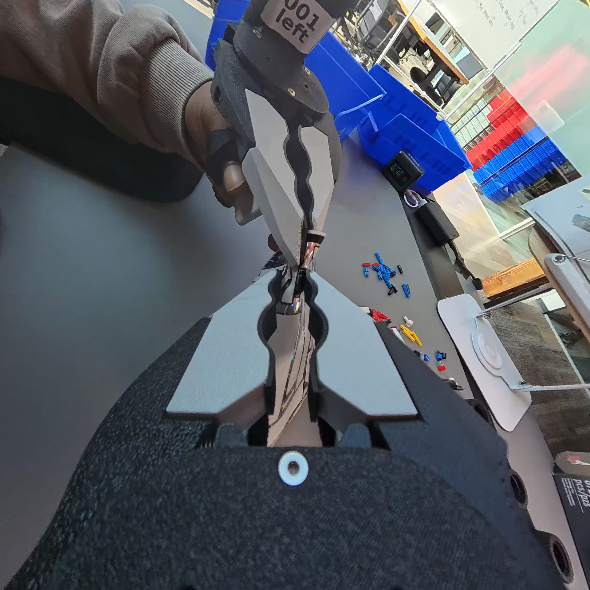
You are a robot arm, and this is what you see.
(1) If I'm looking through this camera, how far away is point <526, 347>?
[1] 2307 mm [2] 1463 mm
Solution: 1
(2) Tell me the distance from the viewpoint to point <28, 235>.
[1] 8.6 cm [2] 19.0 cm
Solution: 2
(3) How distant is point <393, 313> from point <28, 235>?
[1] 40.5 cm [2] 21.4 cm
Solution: 1
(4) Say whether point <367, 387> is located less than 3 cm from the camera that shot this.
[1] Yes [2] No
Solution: 2
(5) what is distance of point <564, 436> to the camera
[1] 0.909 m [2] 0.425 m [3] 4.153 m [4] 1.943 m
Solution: 4
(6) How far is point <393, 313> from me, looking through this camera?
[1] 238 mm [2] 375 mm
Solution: 2
